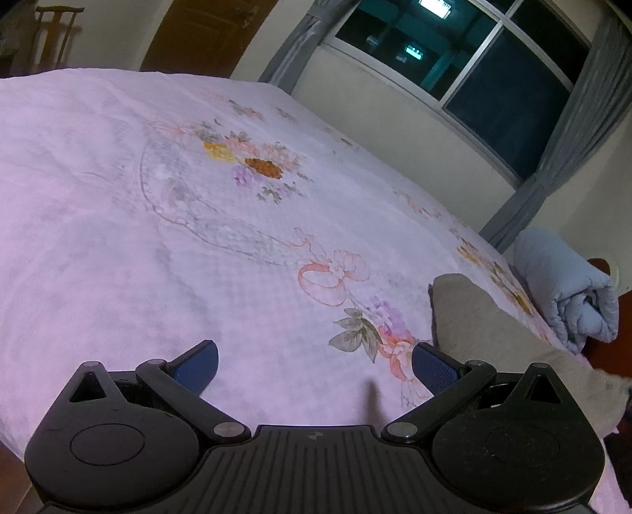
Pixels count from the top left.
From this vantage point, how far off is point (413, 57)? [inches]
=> 53.9
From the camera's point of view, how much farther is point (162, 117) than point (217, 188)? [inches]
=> 2.3
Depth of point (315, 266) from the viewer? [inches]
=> 10.6
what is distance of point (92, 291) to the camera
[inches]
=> 4.8
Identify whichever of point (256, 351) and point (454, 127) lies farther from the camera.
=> point (454, 127)
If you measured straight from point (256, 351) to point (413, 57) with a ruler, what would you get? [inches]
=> 76.5
